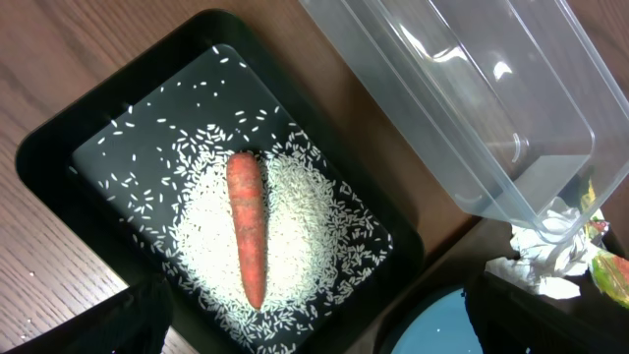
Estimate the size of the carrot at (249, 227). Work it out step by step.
Actual span ≈ 13.1 cm
Edge pixels: (241, 152), (258, 309)
Span in pixels = √((258 - 241)² + (309 - 152)²) = 158 px
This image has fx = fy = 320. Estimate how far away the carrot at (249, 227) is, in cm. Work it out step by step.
Distance = focal length · actual span / span in pixels = 320 · 13.1 / 158 = 26.5 cm
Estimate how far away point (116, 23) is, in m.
0.254
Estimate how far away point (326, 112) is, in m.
0.296
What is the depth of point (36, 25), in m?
0.243
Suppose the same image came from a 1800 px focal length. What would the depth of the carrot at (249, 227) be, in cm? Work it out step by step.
Distance = focal length · actual span / span in pixels = 1800 · 13.1 / 158 = 149.2 cm
